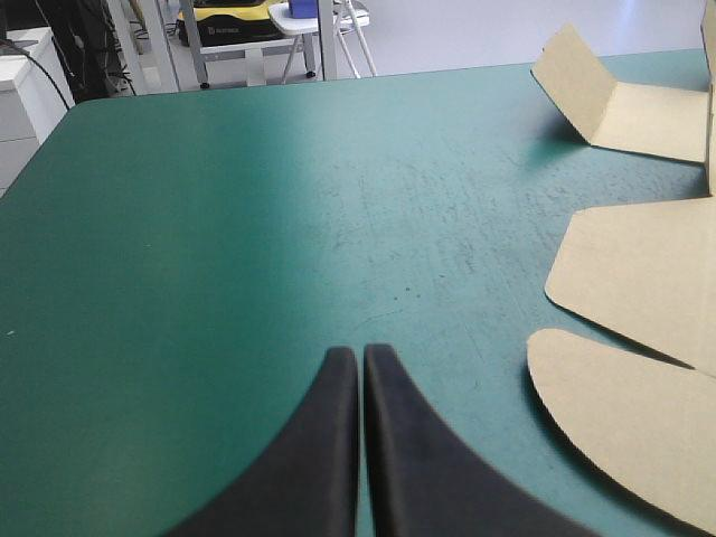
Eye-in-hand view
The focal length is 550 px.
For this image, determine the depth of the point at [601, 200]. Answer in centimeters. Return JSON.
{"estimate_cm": 48.1}
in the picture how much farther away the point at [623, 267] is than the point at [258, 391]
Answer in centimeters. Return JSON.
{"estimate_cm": 7.1}
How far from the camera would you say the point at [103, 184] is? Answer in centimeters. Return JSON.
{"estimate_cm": 54.5}
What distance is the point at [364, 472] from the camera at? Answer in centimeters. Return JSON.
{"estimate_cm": 26.5}
